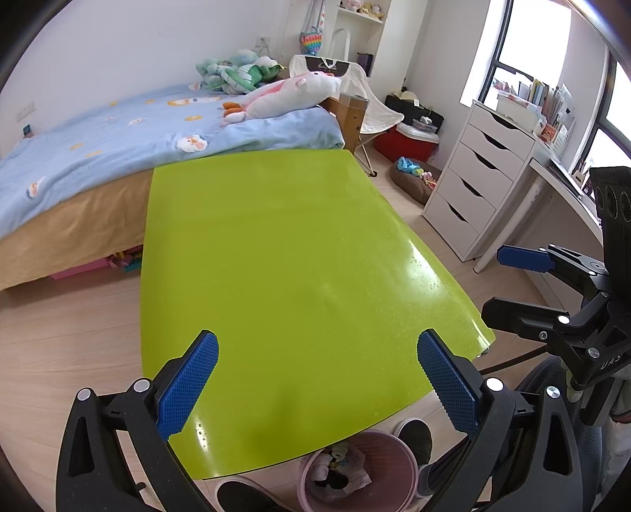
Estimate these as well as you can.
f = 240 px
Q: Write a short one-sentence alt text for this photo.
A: Black grippers with blue pads reach toward a shiny green table in a bright bedroom.
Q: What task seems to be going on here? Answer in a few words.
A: Positioning grippers over an empty table
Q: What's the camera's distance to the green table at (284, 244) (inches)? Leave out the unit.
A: 13.5
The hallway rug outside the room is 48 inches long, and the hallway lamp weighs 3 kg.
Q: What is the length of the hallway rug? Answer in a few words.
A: 48 inches
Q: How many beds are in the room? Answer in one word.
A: One
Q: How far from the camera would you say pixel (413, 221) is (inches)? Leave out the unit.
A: 45.4
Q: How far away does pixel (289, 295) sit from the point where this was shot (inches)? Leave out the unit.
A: 11.4
